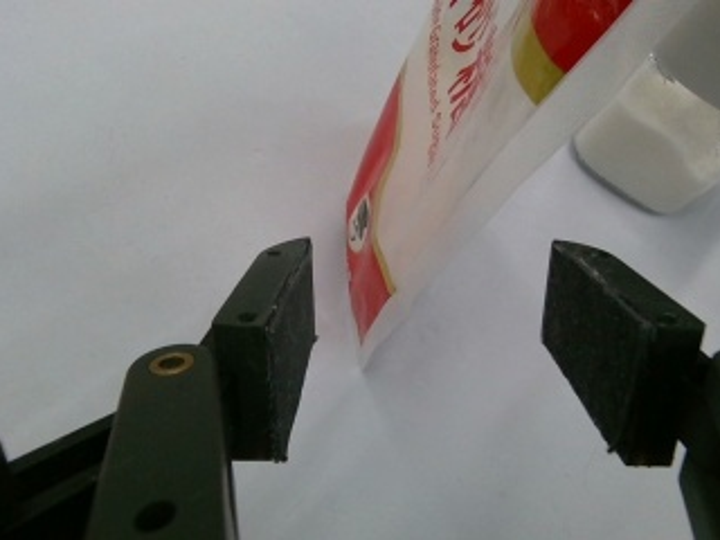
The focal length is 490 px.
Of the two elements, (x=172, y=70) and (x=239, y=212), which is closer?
(x=239, y=212)

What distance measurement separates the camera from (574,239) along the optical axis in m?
0.240

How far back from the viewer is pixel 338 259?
0.211 meters

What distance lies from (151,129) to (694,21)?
23.3cm

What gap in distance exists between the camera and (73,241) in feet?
0.636

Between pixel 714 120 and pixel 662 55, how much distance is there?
3.6 centimetres

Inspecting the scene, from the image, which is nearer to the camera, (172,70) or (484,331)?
(484,331)

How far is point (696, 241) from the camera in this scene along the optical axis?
0.255 meters

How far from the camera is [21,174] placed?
20.3cm

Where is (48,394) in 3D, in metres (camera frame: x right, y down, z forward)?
(-0.105, 0.042, 0.168)

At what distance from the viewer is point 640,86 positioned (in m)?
0.218

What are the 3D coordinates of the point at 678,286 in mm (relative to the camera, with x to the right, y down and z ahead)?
(162, 9, 239)

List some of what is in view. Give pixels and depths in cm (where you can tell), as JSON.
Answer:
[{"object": "clear jar", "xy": [682, 145]}, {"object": "red-and-white pouch", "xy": [435, 169], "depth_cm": 12.2}, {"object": "white sheet", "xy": [75, 136], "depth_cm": 21.6}]

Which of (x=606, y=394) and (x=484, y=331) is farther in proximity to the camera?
(x=484, y=331)

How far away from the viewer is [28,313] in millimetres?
179

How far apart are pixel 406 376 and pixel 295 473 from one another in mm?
54

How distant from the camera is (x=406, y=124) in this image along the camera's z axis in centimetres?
14.8
